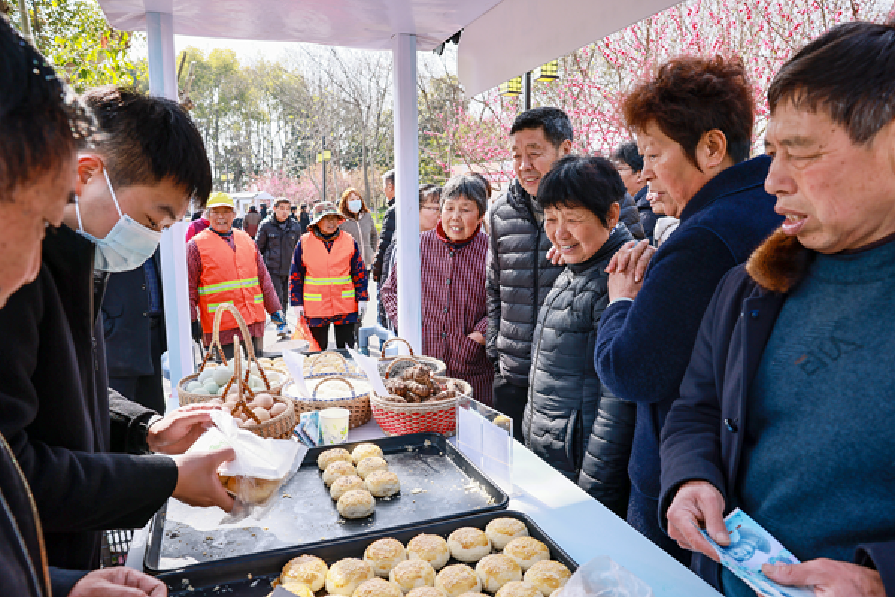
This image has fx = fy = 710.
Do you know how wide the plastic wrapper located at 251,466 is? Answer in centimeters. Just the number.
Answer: 17.8
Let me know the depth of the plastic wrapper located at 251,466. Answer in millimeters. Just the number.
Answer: 1137
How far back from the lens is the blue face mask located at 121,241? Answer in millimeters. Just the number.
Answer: 1151
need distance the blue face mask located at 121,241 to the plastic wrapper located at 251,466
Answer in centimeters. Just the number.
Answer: 42.2
